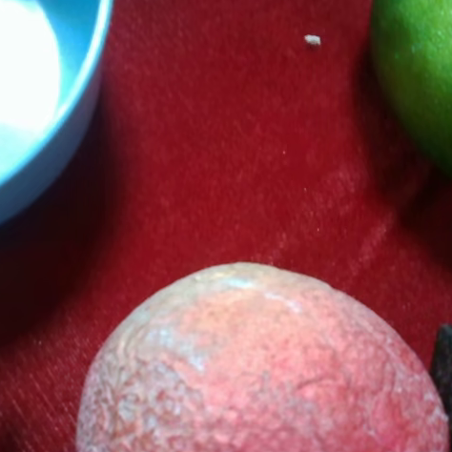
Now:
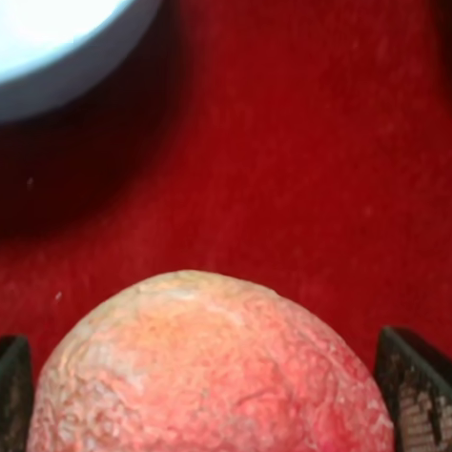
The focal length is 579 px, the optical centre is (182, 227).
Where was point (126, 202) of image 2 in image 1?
[60, 321]
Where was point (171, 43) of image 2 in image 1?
[103, 159]
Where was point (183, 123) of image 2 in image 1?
[118, 237]
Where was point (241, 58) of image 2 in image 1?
[174, 171]
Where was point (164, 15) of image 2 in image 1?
[95, 132]
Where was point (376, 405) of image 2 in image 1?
moved
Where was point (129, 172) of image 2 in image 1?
[63, 289]
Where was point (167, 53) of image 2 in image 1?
[99, 169]
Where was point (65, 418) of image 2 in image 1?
moved
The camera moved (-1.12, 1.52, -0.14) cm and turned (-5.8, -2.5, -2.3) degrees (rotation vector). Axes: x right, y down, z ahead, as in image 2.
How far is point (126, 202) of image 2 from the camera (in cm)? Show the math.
Same point in image 1: (60, 321)
Lens distortion: small
Corrected for the turn = (60, 321) rotated by (5.8, 2.5, 2.3) degrees = (85, 257)
Shift in y = 257 - 202 = 55 px
Pixels from centre = 257 - 227 = 30 px
Depth = (focal length * move down - pixels from centre * move ahead) / shift = (579 * 1.52 - 30 * (-0.14)) / 55 = (880.08 - (-4.2)) / 55 = 884.28 / 55 = 16.1 cm
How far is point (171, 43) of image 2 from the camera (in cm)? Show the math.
Same point in image 1: (103, 159)
Lens distortion: small
Corrected for the turn = (103, 159) rotated by (5.8, 2.5, 2.3) degrees = (131, 96)
Shift in y = 96 - 43 = 53 px
Pixels from centre = 96 - 227 = -131 px
Depth = (focal length * move down - pixels from centre * move ahead) / shift = (579 * 1.52 - (-131) * (-0.14)) / 53 = (880.08 - 18.34) / 53 = 861.74 / 53 = 16.3 cm
